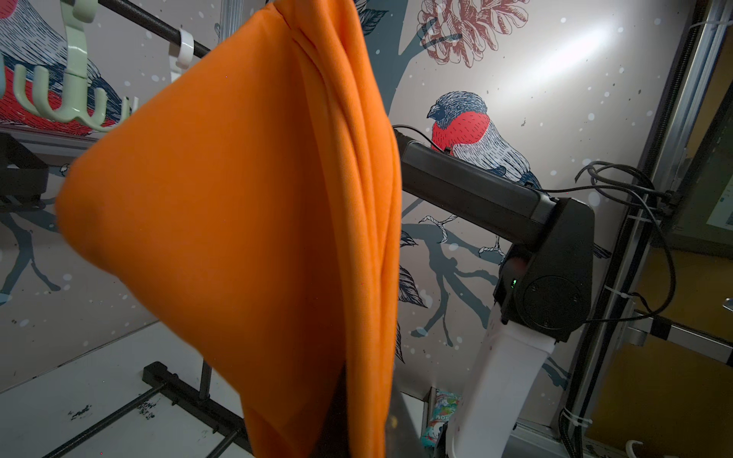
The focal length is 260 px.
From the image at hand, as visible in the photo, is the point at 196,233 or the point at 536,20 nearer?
the point at 196,233

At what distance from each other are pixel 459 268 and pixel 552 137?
12.29 inches

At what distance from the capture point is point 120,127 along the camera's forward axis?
8.9 cm

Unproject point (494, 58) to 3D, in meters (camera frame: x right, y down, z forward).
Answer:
(0.262, -0.310, 0.516)

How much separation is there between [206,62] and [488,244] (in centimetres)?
58.6

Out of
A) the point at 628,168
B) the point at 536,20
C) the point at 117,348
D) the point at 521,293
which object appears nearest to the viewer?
the point at 521,293

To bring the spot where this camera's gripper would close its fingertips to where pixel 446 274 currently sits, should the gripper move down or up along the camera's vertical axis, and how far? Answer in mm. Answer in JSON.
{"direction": "down", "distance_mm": 60}

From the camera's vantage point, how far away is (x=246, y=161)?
0.287 ft

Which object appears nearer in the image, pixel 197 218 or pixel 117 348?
pixel 197 218

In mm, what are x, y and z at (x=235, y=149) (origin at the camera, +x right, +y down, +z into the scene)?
(-44, -24, 87)

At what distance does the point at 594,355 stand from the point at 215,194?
0.728 metres

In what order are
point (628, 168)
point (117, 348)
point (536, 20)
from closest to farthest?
1. point (628, 168)
2. point (536, 20)
3. point (117, 348)

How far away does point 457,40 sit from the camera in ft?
1.728

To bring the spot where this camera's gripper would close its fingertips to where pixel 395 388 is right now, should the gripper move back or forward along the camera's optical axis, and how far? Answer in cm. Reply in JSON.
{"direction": "back", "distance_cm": 1.7}

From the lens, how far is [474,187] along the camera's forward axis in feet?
0.897

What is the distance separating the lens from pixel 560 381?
56.9 centimetres

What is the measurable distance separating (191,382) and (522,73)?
2.943 ft

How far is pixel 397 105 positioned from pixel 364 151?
0.554m

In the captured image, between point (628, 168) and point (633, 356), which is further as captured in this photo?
point (633, 356)

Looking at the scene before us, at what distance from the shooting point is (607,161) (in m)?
0.500

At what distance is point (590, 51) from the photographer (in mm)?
482

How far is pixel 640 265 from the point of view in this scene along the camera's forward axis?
48.4 centimetres

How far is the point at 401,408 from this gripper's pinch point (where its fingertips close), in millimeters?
27

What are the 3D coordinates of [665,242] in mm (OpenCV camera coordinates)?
(527, 31, 449)

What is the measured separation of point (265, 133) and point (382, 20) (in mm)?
611

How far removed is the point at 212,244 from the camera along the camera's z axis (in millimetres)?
86

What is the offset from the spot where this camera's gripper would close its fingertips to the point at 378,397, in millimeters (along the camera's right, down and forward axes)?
(3, -10, -32)
